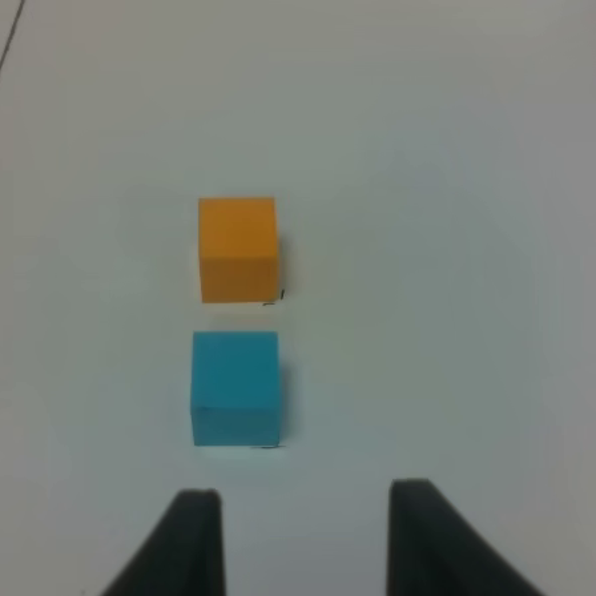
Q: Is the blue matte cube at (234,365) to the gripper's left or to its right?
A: Easy: left.
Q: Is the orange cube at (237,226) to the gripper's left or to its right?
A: Easy: left.
